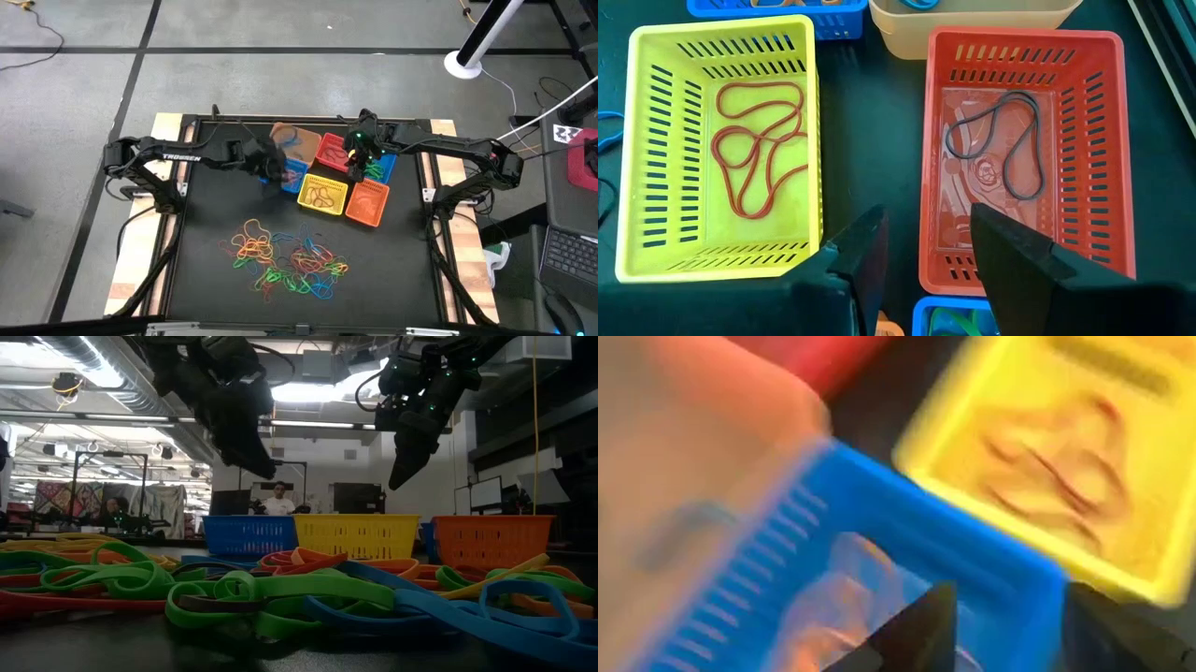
**Question:** How far is the blue basket at 846,588 from the end of the gripper fingers in cm?
**Answer:** 12.4 cm

